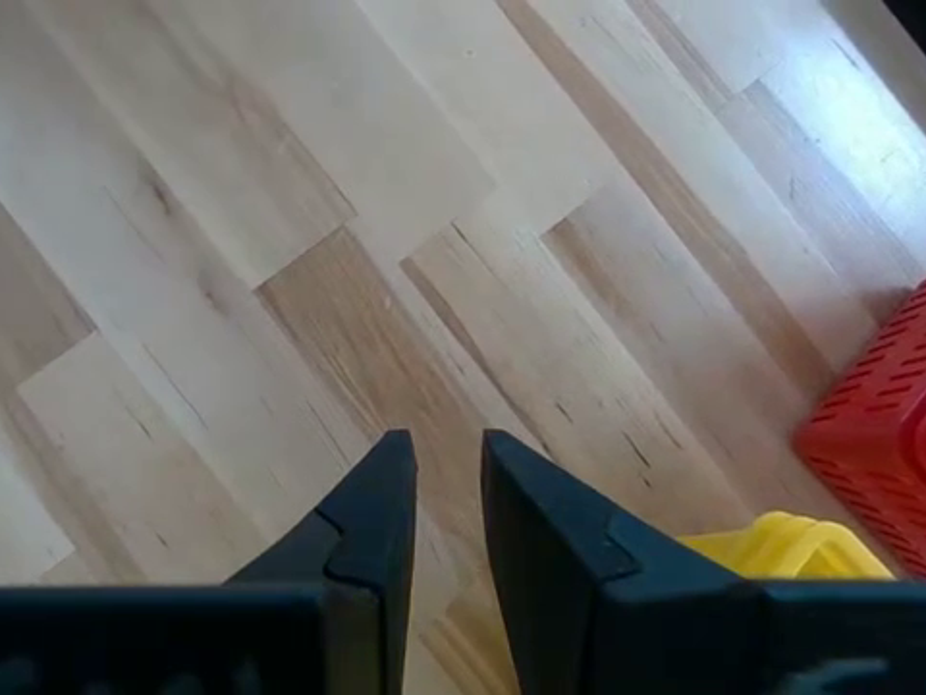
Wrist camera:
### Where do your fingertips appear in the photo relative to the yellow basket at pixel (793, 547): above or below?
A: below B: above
B

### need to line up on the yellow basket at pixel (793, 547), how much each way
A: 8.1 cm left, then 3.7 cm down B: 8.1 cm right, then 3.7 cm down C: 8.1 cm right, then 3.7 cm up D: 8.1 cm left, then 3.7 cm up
B

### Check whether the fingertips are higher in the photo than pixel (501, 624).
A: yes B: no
A

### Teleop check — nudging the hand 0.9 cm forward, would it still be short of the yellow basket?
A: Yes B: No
A

